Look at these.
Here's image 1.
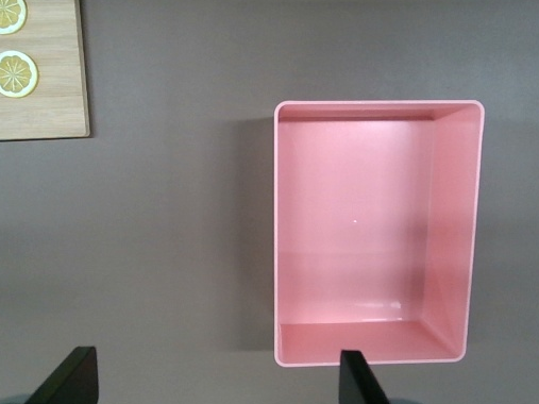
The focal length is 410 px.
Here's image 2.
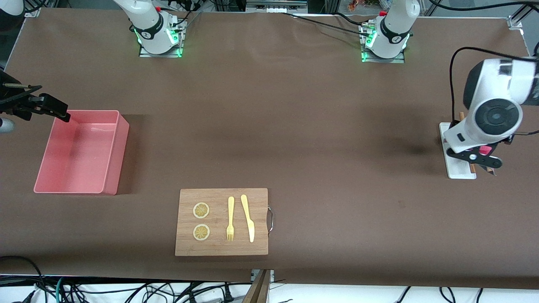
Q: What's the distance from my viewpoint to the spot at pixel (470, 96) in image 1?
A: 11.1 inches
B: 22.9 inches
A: B
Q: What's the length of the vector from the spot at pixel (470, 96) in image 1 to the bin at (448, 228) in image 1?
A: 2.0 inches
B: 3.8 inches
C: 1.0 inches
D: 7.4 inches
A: D
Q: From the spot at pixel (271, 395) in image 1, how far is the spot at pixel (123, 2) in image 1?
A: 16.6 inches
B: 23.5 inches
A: B
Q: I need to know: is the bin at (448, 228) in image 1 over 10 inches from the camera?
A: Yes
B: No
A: A
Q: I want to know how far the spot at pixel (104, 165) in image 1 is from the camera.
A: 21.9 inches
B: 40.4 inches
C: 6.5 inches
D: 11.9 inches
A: A
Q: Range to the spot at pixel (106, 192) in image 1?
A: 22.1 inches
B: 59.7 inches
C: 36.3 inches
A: A
